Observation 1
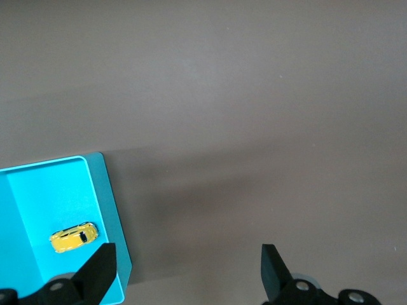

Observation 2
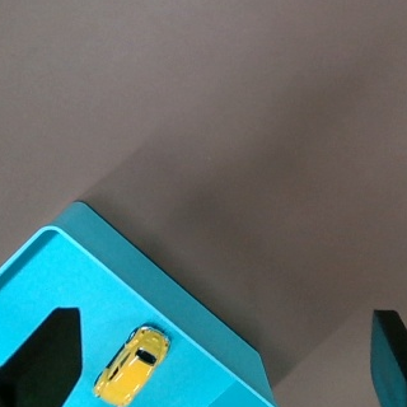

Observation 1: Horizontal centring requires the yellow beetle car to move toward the right.
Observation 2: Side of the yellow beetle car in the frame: left.
